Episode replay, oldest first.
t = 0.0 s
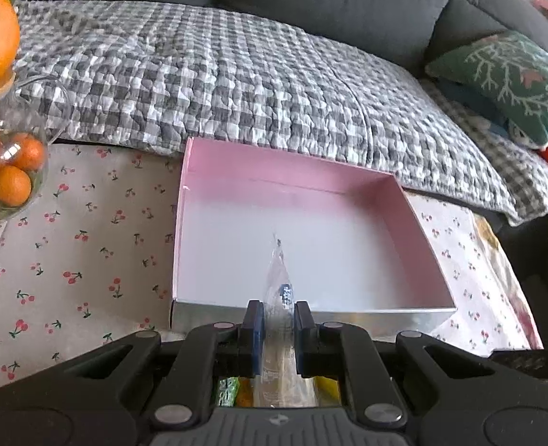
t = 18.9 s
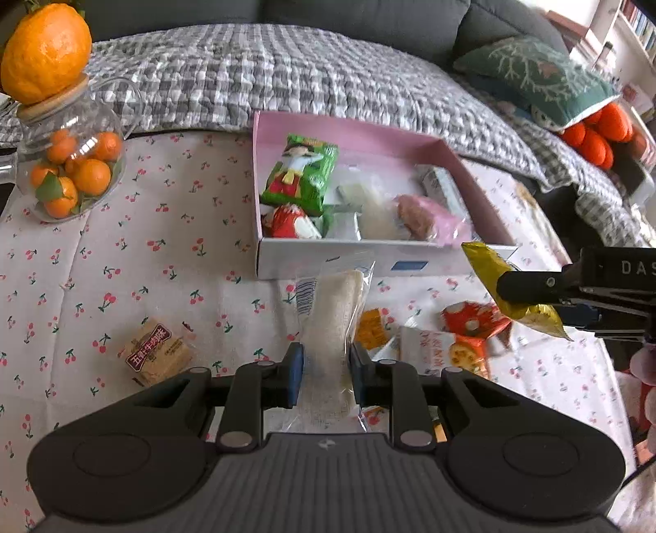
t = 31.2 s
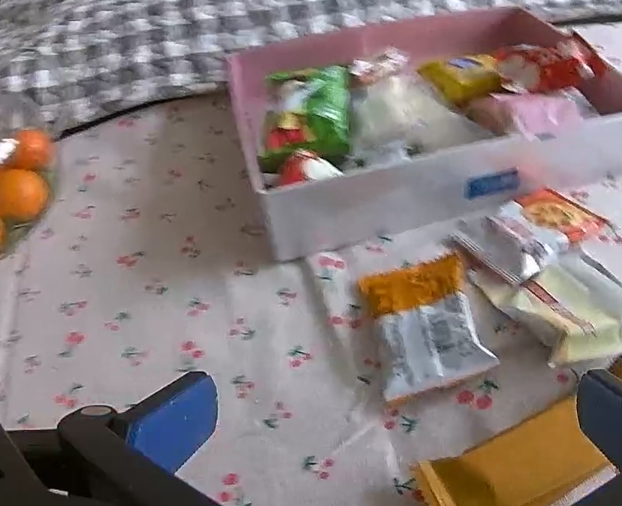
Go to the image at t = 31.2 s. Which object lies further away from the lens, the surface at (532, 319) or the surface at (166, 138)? surface at (166, 138)
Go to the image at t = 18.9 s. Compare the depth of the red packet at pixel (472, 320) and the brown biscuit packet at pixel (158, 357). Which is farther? red packet
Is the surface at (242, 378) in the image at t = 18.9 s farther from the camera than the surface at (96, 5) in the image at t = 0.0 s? no
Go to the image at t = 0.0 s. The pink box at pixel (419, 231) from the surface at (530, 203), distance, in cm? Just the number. 36.4
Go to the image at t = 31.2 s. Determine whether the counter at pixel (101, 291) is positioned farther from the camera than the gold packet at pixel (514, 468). yes
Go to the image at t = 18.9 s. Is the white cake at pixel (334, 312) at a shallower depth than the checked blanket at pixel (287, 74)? yes
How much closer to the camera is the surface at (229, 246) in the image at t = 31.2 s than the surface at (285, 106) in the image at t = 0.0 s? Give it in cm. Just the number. 10.0
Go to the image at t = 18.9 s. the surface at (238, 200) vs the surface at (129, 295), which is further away surface at (238, 200)
